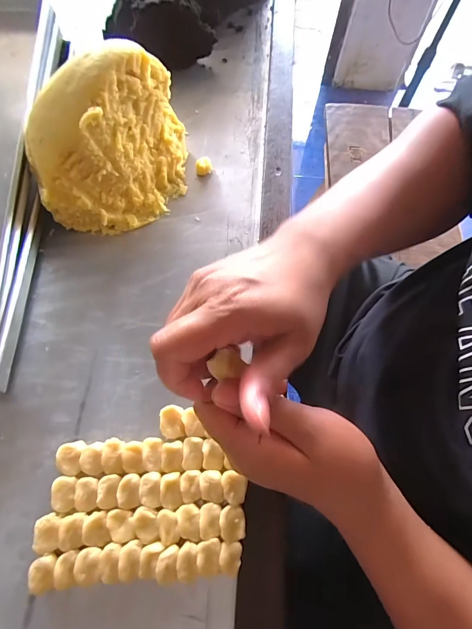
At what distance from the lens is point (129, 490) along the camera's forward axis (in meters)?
0.263

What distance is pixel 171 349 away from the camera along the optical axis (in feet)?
0.568

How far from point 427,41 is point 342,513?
85.27 inches

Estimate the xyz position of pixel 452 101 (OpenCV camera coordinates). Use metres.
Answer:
(0.190, -0.187, 0.289)

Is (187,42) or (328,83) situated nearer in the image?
(187,42)

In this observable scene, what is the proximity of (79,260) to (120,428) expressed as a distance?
0.195 metres

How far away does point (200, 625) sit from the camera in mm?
244

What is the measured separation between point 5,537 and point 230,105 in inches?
21.65

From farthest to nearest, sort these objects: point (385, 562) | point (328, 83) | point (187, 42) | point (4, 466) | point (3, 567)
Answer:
point (328, 83), point (187, 42), point (4, 466), point (3, 567), point (385, 562)

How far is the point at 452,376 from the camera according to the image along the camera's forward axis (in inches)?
9.62

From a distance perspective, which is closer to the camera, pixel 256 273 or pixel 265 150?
pixel 256 273

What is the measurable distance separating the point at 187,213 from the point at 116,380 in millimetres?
210

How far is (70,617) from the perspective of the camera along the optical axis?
0.793ft

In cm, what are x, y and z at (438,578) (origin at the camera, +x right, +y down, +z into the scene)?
(11.8, 15.4, 19.2)

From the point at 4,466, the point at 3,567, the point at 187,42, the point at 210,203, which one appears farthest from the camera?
the point at 187,42

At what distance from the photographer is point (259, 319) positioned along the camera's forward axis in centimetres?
18.6

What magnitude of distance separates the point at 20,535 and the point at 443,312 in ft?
1.253

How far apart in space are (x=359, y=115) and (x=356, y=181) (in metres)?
0.668

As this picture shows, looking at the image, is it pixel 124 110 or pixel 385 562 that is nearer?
pixel 385 562

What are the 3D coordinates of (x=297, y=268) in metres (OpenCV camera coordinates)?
(0.040, -0.030, 0.214)

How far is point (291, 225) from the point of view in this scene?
25.0 centimetres

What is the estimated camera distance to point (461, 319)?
0.248 metres

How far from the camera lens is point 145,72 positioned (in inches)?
12.69
